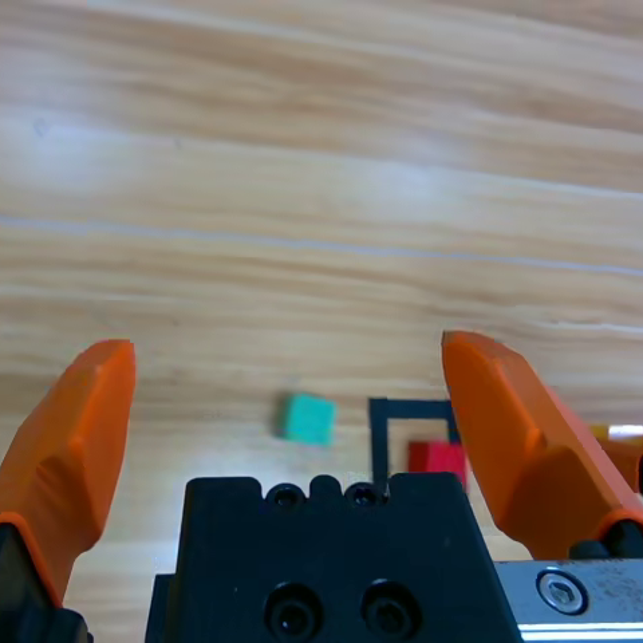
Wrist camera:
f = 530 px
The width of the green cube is 1.7 inches.
